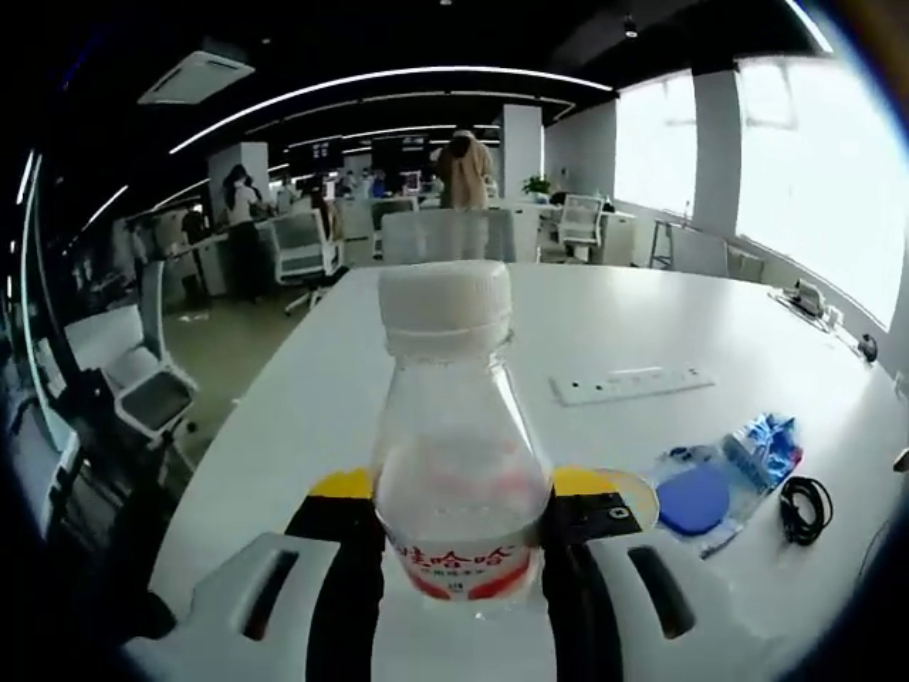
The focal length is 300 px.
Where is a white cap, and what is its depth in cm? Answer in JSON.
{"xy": [446, 311], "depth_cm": 6.7}
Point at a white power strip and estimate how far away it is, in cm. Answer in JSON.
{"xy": [622, 384], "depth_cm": 37.3}
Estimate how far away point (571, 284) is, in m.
0.715
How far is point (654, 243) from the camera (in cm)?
257.6
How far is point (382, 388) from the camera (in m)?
0.379
